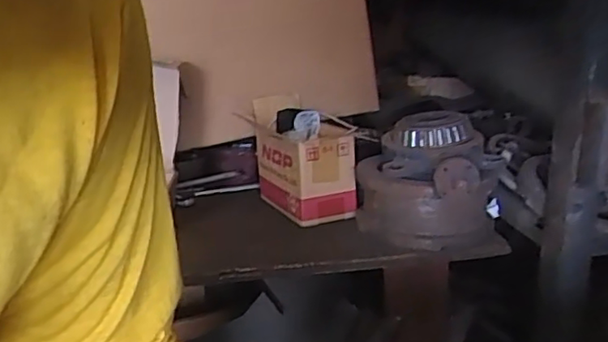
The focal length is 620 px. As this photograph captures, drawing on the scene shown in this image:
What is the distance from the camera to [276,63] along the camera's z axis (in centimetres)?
119.4

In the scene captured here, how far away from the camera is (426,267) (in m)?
0.93

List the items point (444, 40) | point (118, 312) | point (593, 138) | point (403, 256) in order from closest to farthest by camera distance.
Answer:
point (118, 312)
point (593, 138)
point (403, 256)
point (444, 40)

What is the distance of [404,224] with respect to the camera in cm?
91.5

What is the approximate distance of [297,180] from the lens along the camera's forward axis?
3.338 feet

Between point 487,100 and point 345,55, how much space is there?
41.0cm

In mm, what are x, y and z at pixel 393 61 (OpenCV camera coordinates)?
(243, -296, 1679)

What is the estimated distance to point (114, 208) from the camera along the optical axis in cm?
27.1

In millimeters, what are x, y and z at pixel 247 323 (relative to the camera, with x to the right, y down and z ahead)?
(-143, 388, 1572)

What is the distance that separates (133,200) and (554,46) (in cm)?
81.5

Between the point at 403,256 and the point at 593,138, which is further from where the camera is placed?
the point at 403,256

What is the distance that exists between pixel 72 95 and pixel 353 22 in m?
1.04

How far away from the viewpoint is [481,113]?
1427mm

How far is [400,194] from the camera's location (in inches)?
35.93

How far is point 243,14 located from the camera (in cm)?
118.8

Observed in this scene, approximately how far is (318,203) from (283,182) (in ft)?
0.31

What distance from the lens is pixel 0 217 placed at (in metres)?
0.20

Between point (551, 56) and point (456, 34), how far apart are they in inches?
26.37

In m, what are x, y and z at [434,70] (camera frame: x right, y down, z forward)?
(0.334, -0.257, 1.575)

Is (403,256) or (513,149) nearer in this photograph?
(403,256)

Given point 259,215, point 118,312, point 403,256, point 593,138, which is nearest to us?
point 118,312

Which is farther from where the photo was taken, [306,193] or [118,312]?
[306,193]

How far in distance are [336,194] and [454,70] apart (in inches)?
25.38
